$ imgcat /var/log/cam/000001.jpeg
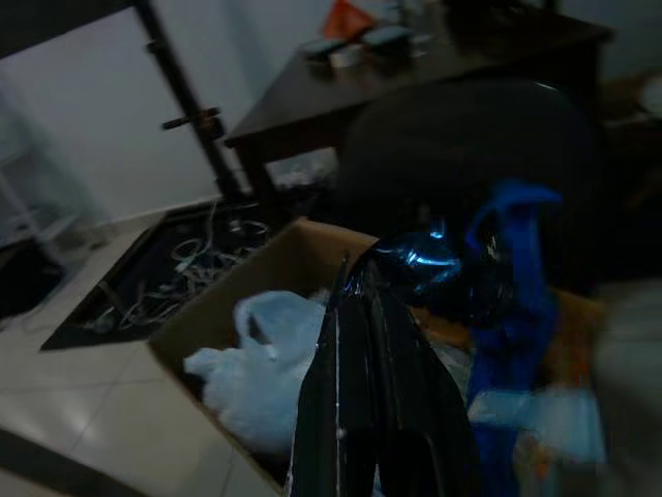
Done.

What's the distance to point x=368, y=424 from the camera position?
6.6cm
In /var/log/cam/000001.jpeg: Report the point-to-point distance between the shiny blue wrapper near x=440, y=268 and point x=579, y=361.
31.7cm
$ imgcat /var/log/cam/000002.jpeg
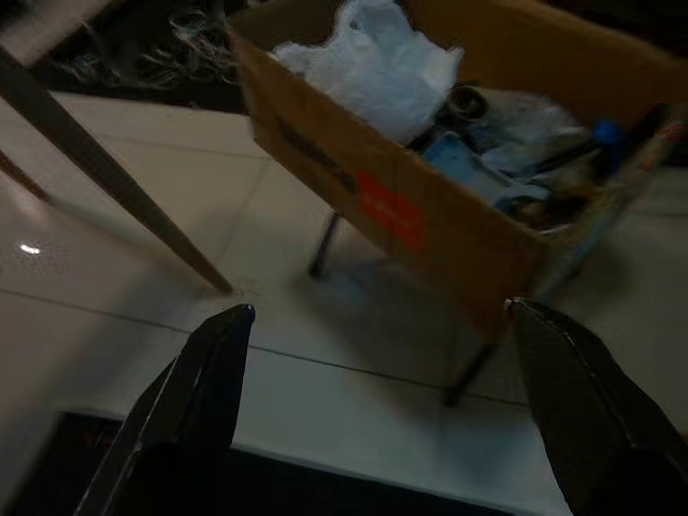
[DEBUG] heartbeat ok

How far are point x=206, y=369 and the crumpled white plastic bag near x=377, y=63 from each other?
46.1cm
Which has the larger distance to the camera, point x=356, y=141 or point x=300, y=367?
point x=300, y=367
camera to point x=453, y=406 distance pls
76.3cm
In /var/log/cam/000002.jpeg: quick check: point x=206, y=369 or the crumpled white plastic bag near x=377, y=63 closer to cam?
point x=206, y=369
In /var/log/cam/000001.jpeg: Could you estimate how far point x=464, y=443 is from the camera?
6.6cm
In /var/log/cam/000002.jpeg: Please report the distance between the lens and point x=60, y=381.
84.6cm
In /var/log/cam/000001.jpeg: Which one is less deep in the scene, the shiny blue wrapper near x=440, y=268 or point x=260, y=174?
the shiny blue wrapper near x=440, y=268
